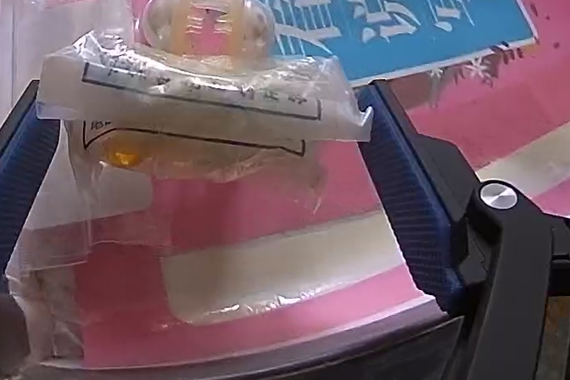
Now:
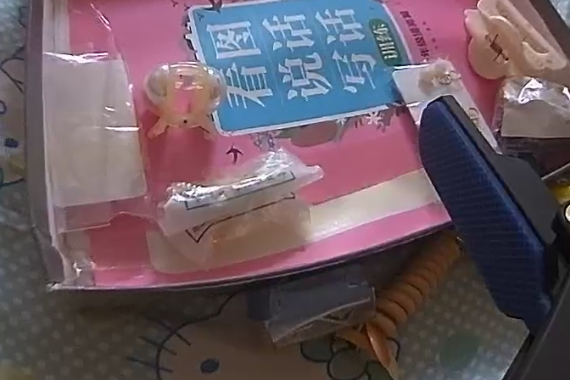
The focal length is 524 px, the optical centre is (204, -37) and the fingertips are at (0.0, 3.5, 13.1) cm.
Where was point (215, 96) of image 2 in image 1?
[258, 39]
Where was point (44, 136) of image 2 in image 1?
[0, 108]
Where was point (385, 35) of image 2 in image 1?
out of view
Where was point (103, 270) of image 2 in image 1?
[96, 321]
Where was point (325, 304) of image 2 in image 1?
[429, 369]
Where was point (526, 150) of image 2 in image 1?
out of view
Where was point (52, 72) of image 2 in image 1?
[16, 7]
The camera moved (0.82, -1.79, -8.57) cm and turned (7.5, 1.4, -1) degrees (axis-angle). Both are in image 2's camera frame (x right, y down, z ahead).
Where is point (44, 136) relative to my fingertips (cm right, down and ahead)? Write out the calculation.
In image 1: (0, 108)
Lens distortion: large, but it has little effect on this depth
With the camera's turn undone = (0, 108) rotated by (-7.5, -1.4, 1) degrees = (-28, 183)
Shift in x = -28 - 44 = -72 px
Pixels from centre = -28 - 204 = -232 px
Depth = (focal length * move right - pixels from centre * move ahead) / shift = (524 * 0.82 - (-232) * (-8.57)) / (-72) = (429.68 - 1988.24) / (-72) = -1558.56 / (-72) = 21.6 cm
Right of the camera: about -7.1 cm
Down from the camera: about 7.8 cm
From the fingertips = (right, down, depth) - fingertips = (-7.1, 7.8, 21.6) - (0.0, 3.5, 13.1) = (-7.1, 4.3, 8.5) cm
Between the fingers? no
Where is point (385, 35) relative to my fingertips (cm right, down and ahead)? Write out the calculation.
In image 1: out of view, so can't triangulate
Depth: about 29.6 cm
Right of the camera: about 10.8 cm
Down from the camera: about 4.3 cm
From the fingertips = (right, down, depth) - fingertips = (10.8, 4.3, 29.6) - (0.0, 3.5, 13.1) = (10.8, 0.8, 16.5) cm
Between the fingers? no
